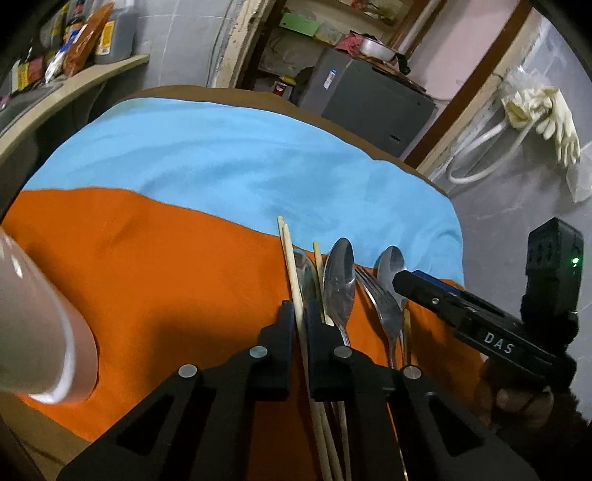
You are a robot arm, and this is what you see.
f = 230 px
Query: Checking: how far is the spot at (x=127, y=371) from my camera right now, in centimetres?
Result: 7.5 cm
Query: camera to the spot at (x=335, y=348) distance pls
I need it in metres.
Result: 0.079 m
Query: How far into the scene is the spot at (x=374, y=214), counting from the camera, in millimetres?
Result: 210 mm
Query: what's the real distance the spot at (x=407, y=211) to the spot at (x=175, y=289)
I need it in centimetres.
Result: 23.8 cm
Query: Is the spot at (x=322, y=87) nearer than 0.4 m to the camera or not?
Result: no
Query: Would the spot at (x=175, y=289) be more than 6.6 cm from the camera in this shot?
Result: yes
